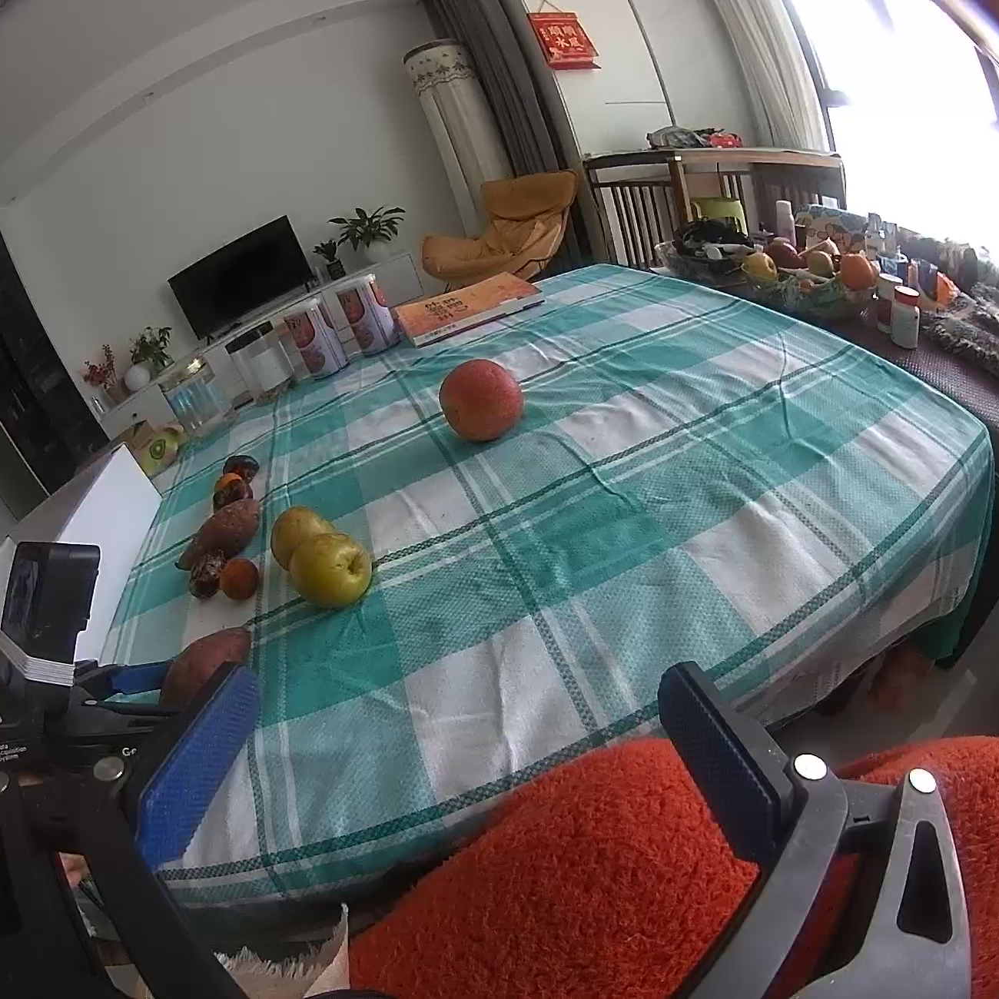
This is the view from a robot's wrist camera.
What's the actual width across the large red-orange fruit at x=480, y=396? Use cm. 6.6 cm
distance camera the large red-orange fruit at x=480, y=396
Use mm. 363 mm
